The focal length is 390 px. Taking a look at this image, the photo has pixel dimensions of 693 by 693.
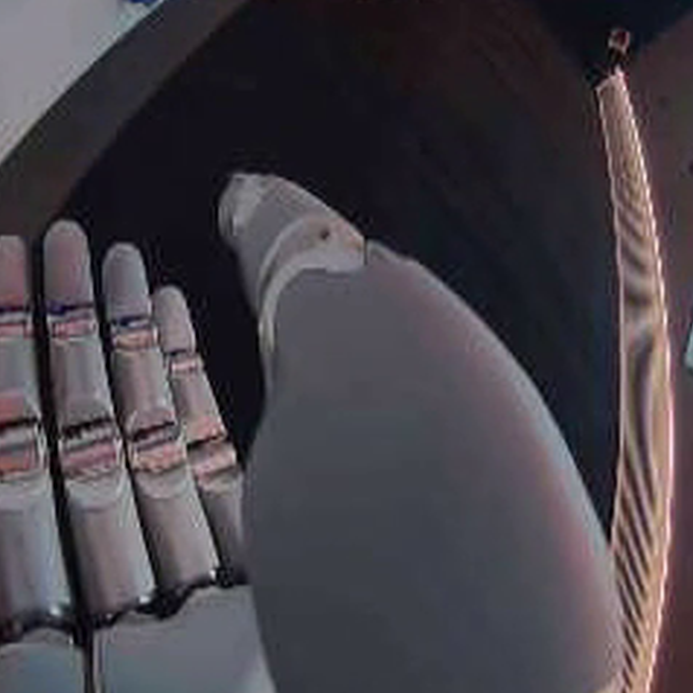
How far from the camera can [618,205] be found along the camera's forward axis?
2095 millimetres

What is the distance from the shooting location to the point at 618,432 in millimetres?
1631

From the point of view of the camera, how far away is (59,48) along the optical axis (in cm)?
15.7

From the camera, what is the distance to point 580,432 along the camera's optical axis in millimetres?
1387

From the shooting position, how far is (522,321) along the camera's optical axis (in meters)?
1.24

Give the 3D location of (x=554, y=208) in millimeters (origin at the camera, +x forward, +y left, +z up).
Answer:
(1554, -915, 475)

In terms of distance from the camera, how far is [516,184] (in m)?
1.39

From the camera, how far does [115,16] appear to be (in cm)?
19.0

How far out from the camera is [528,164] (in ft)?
4.86

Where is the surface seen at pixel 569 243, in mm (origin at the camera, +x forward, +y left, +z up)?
(1576, -991, 360)

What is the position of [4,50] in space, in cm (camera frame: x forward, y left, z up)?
(11.7, 15.7, 11.5)

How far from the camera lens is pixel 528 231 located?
1.37 metres
